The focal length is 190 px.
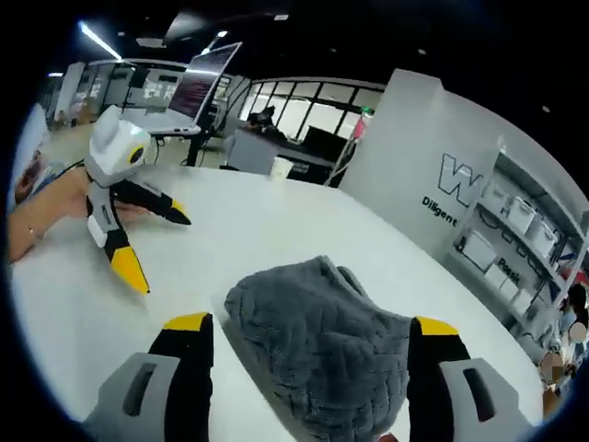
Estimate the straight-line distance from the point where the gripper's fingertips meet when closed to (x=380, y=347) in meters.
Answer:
0.07

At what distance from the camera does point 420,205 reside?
2135mm

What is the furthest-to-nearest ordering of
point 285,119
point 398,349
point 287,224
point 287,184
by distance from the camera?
point 285,119 → point 287,184 → point 287,224 → point 398,349

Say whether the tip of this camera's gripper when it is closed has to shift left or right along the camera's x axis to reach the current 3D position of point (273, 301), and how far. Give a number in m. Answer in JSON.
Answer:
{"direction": "left", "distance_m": 0.038}

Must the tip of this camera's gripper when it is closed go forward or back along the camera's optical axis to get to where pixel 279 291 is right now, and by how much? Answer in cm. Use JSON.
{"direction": "forward", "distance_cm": 3.9}

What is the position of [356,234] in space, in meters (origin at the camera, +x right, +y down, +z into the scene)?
(0.151, 0.013, 0.560)

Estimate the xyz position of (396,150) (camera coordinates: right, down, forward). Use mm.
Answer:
(1190, -1037, 2207)

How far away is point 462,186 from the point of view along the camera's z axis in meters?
1.73

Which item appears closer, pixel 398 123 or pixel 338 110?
pixel 398 123

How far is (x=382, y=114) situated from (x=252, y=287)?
2.84 meters

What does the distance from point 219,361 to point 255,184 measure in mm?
515

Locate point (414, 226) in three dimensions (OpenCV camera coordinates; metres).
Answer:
(1.387, -0.037, 2.204)

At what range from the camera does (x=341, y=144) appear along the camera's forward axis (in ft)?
9.81

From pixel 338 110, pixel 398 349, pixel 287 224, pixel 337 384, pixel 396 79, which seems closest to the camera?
pixel 337 384

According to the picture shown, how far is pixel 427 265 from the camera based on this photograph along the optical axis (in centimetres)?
59.9

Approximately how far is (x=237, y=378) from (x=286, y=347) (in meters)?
0.07

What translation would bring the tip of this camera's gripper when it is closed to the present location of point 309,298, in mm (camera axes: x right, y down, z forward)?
(-7, 7, 42)

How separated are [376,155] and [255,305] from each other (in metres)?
2.66

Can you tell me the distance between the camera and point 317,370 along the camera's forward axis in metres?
0.12

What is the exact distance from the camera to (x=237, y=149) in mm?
2545

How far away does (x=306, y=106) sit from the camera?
3.95m

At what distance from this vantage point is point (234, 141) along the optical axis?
8.540ft

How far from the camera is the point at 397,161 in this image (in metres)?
2.23

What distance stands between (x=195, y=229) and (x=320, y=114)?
4250mm

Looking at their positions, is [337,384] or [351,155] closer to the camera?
[337,384]

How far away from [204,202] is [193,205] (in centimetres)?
3.5

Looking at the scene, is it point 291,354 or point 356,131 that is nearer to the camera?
point 291,354
